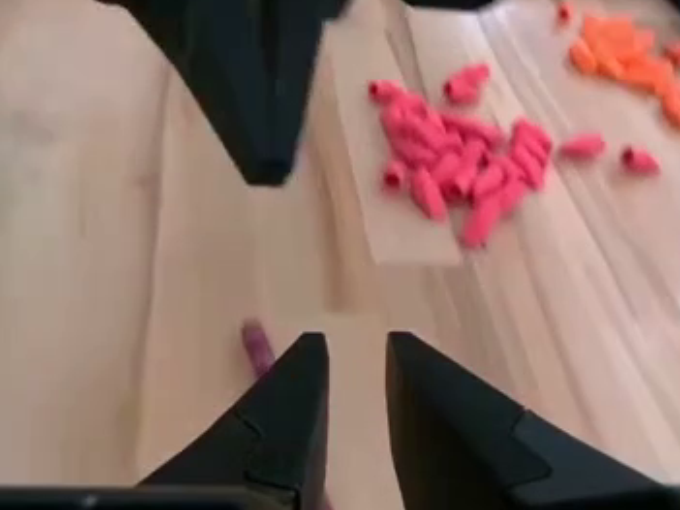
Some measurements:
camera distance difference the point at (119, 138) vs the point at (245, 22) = 177 mm
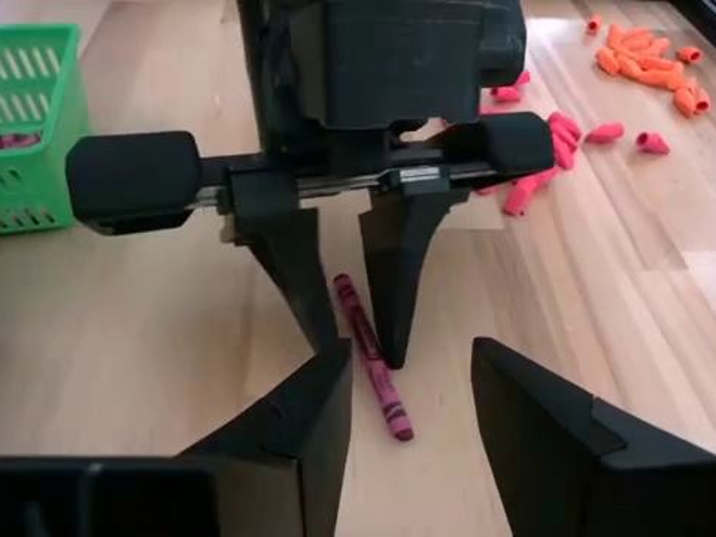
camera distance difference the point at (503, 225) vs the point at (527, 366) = 183 mm
